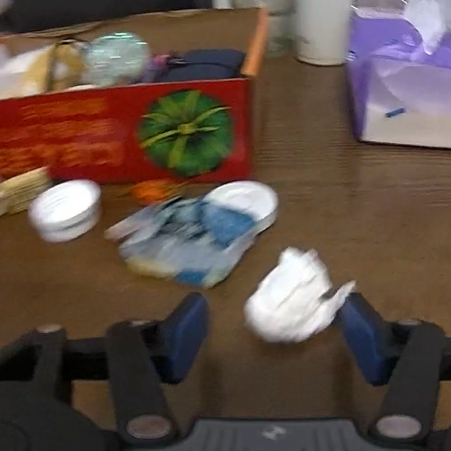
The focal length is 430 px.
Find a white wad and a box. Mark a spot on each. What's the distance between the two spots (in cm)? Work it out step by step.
White wad: pixel (292, 298), depth ~ 17.1 cm
Box: pixel (75, 138), depth ~ 24.3 cm
Offset across the image ~ 15.4 cm
Depth offset = 24.3 - 17.1 = 7.2 cm
Straight-line distance = sqrt(offset across the image**2 + depth offset**2) = sqrt(15.4**2 + 7.2**2) = 17.0 cm
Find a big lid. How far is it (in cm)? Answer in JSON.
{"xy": [66, 210], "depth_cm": 22.3}
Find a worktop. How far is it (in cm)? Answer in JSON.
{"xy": [418, 224], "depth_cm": 23.5}
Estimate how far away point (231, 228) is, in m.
0.21
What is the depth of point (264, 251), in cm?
21.9
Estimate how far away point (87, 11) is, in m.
0.44
